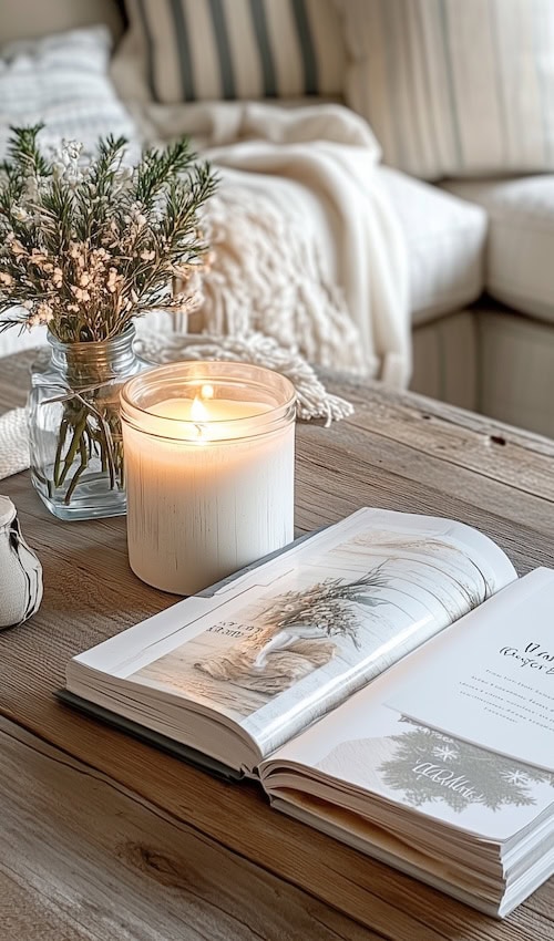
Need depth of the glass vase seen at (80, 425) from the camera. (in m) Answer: Somewhere near 1.220 metres.
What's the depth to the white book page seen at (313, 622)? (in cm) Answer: Looks like 108.3 centimetres.
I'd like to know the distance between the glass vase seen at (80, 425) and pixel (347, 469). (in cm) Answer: Roughly 21.0 centimetres.
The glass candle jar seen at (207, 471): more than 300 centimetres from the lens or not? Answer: No
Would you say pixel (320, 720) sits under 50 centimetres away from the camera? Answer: No
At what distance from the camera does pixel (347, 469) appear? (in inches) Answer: Depth: 52.5 inches.
